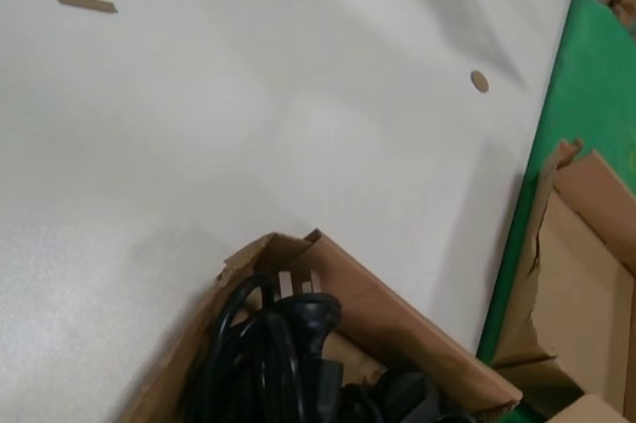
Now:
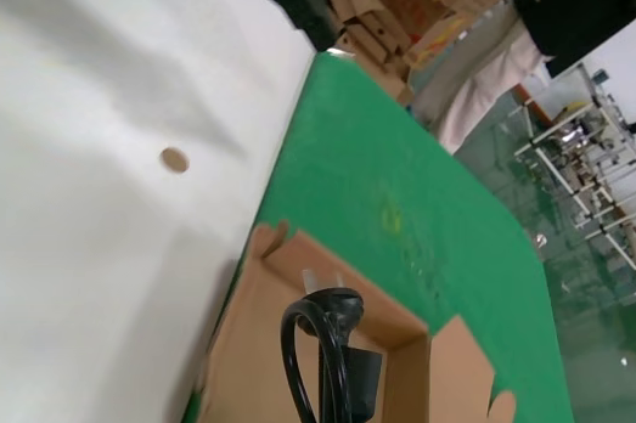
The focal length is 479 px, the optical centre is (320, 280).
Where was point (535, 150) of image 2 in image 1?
out of view
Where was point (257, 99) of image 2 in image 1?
[531, 35]
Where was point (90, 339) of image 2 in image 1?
[439, 211]
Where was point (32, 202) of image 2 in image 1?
[400, 100]
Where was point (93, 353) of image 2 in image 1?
[441, 221]
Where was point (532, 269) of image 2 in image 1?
out of view
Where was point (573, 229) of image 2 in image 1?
out of view
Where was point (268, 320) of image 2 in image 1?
[549, 226]
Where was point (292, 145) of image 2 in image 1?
[560, 81]
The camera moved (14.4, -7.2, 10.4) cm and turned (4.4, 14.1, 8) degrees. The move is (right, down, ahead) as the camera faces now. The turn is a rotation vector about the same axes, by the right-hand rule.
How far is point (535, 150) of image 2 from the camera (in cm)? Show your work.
In image 1: out of view, so can't triangulate
Depth by eye ≈ 439.6 cm
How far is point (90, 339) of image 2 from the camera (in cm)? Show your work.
In image 1: (439, 211)
Lens distortion: small
With the camera's turn undone = (439, 211) rotated by (-4.4, -14.1, -8) degrees = (311, 242)
Shift in x = 311 - 90 = 221 px
Pixels from centre = 311 - 320 = -9 px
Depth = (focal length * move right - pixels from centre * move ahead) / shift = (479 * 14.4 - (-9) * 10.4) / 221 = (6897.6 - (-93.6)) / 221 = 6991.2 / 221 = 31.6 cm
